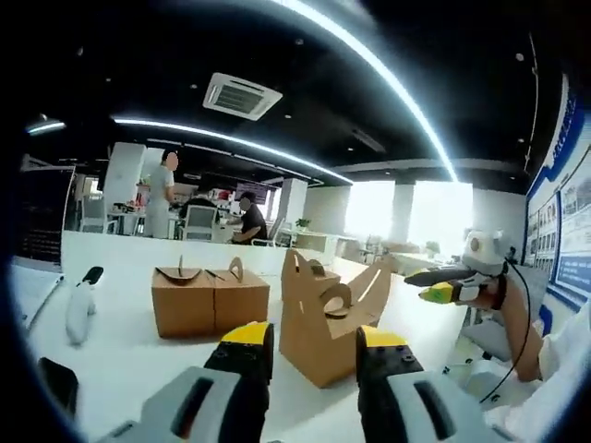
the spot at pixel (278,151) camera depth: 3870 mm
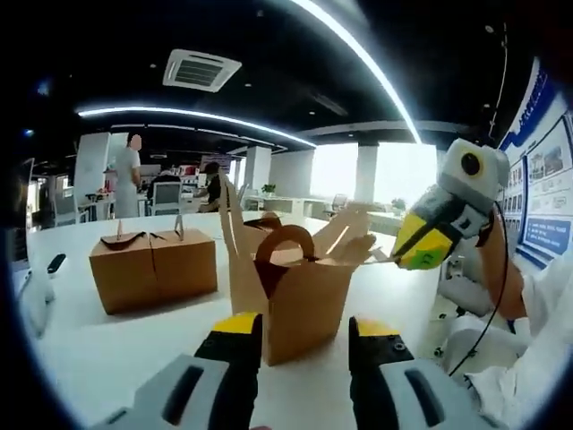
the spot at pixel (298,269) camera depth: 135 mm
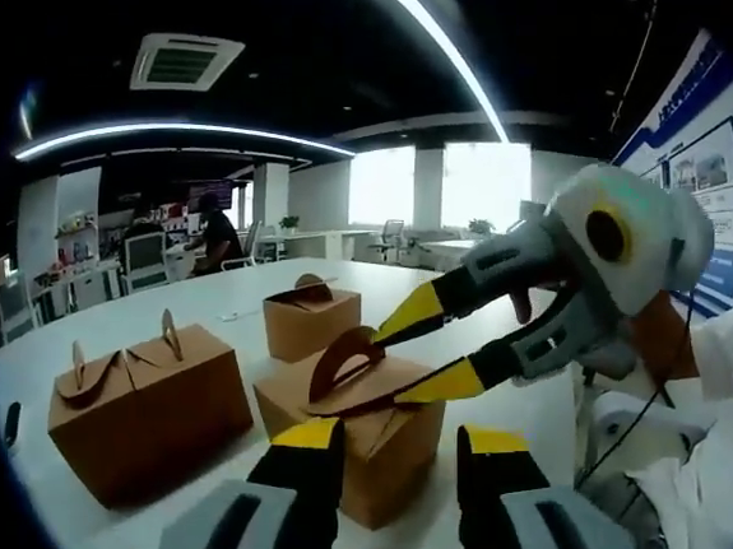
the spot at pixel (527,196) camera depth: 3710 mm
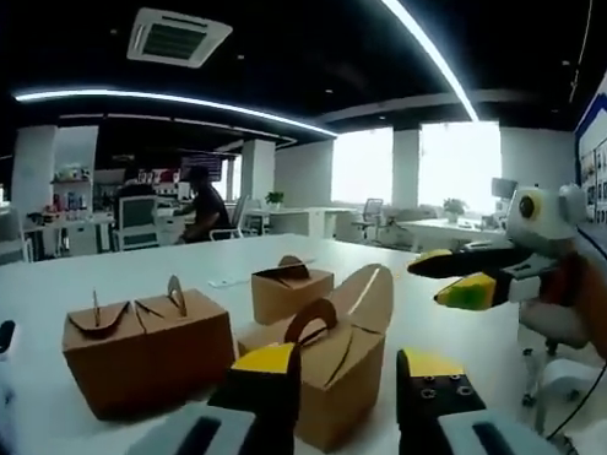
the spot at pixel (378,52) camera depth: 2502 mm
